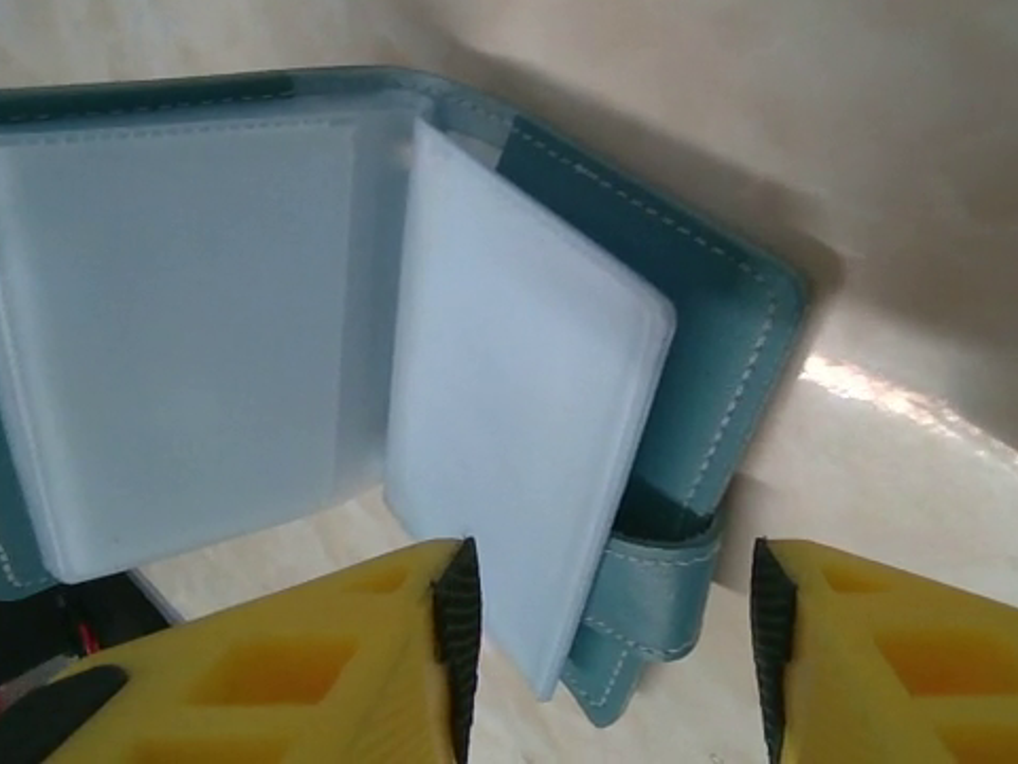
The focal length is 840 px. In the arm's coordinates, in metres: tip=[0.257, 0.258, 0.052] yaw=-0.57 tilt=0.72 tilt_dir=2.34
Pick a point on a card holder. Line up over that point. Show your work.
Card holder: pixel (735, 299)
Going straight down, the gripper lands at: (799, 436)
Gap right in the image: about -0.006 m
Gap up in the image: about 0.024 m
Image right, in the arm's axes = (cos(yaw), sin(yaw)) = (cos(-0.57), sin(-0.57)) = (0.842, -0.540)
Image up, in the arm's axes = (-sin(yaw), cos(yaw)) = (0.540, 0.842)
Move = gap right * image right + gap up * image up = -0.006 * (0.842, -0.540) + 0.024 * (0.540, 0.842) = (0.008, 0.023) m
New position = tip + move = (0.257, 0.258) + (0.008, 0.023) = (0.265, 0.281) m
Length of the move = sqrt(0.008^2 + 0.023^2) = 0.024 m
Already lined up (within 0.02 m)? 0.024 >= 0.02, so no
